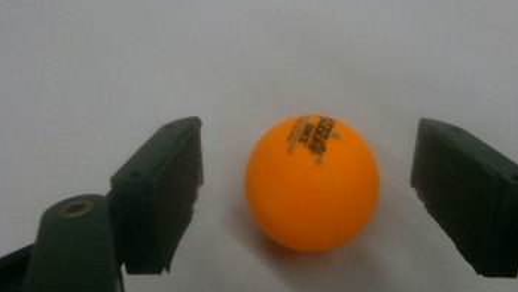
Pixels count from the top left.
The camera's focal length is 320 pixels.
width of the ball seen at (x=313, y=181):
0.038m
